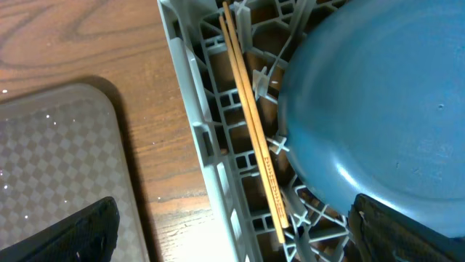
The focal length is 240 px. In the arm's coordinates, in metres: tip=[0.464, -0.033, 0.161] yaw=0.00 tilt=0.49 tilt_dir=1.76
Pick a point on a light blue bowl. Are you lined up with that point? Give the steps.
Light blue bowl: pixel (372, 95)
Where the gripper would land: (245, 171)
Gap right in the picture ≈ 0.088 m
Gap up in the picture ≈ 0.061 m
Picture right, in the arm's axes = (cos(yaw), sin(yaw)) = (cos(0.00), sin(0.00)) = (1.000, 0.000)
Picture up, in the arm's axes = (-sin(yaw), cos(yaw)) = (0.000, 1.000)
Move = gap right · picture right + gap up · picture up = 0.088 · (1.000, 0.000) + 0.061 · (0.000, 1.000) = (0.088, 0.061) m
Goal = tip + move = (0.464, -0.033) + (0.088, 0.061) = (0.552, 0.028) m
Distance to move = √(0.088² + 0.061²) = 0.107 m
Lined up (within 0.02 m)? 0.107 ≥ 0.02, so no
